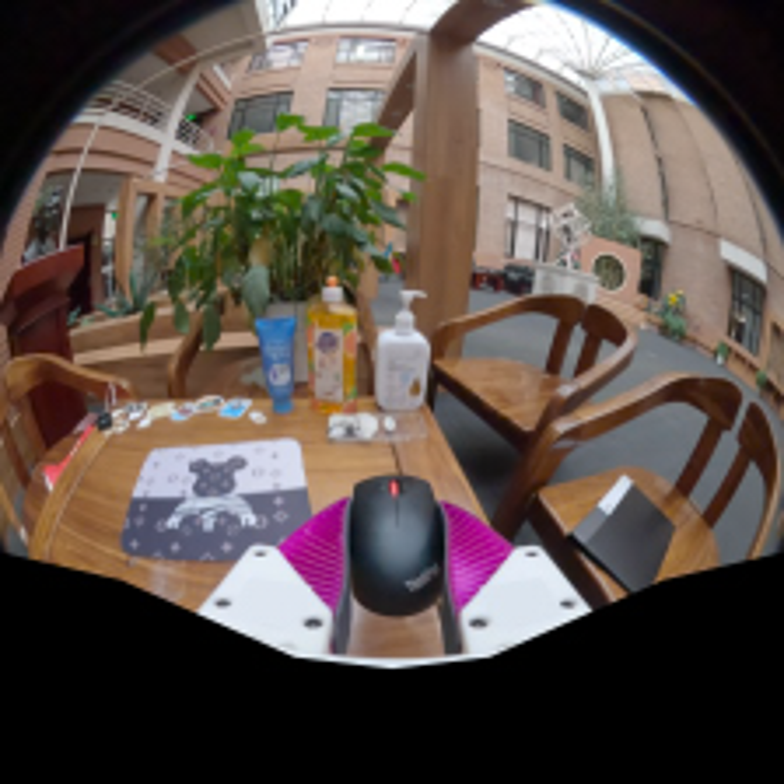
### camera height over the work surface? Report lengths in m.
0.27m

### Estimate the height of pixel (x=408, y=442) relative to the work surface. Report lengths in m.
0.00m

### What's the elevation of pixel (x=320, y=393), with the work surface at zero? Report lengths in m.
0.04m

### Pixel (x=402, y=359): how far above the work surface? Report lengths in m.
0.09m

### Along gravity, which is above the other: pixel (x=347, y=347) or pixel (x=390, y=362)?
pixel (x=347, y=347)

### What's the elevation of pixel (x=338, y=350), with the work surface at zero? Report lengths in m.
0.11m

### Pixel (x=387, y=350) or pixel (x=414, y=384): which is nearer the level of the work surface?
pixel (x=414, y=384)

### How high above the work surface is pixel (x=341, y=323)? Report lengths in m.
0.15m

